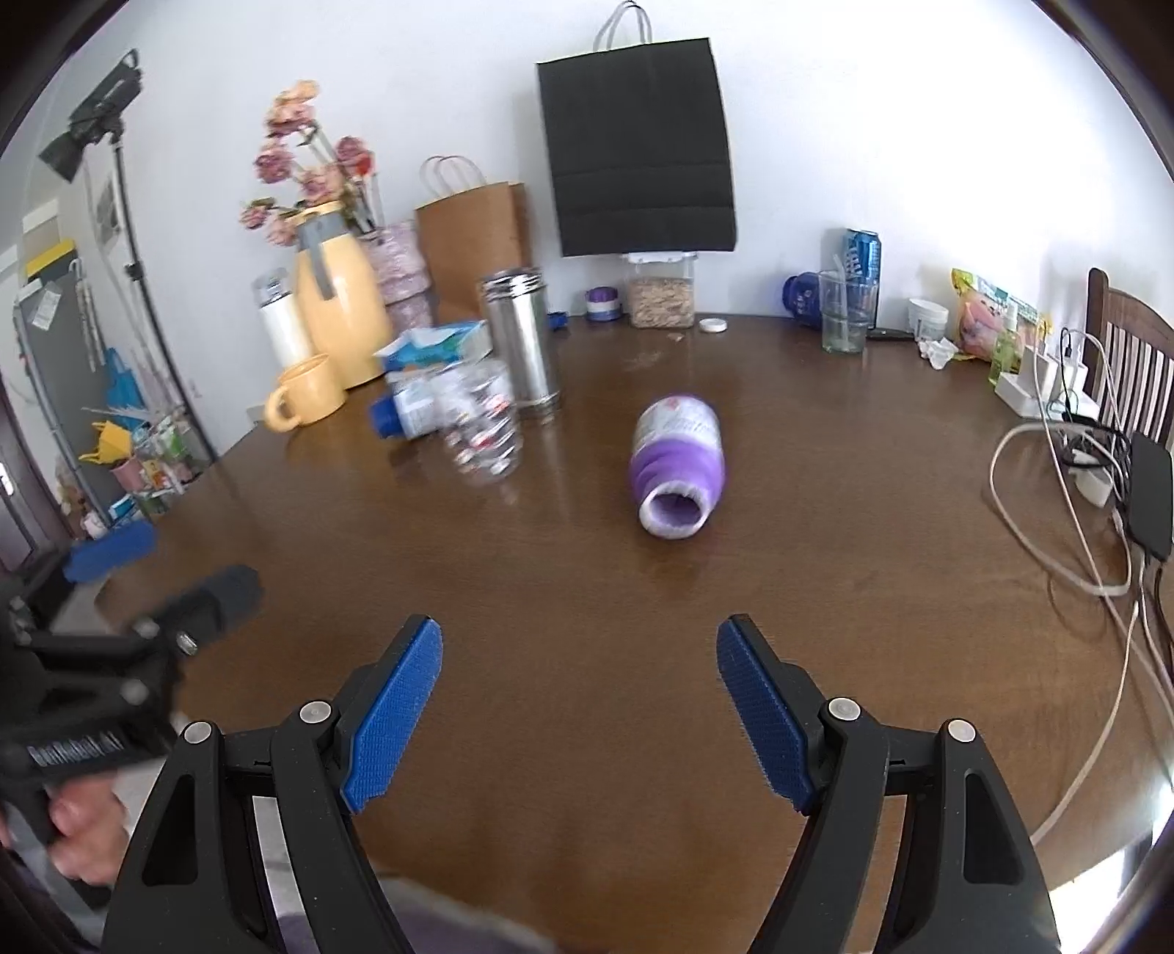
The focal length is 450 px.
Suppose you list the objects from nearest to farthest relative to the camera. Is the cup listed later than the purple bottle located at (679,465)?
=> Yes.
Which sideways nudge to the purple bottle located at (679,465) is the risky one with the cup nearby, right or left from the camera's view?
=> Left.
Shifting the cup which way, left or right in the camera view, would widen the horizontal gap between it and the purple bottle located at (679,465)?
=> Left.
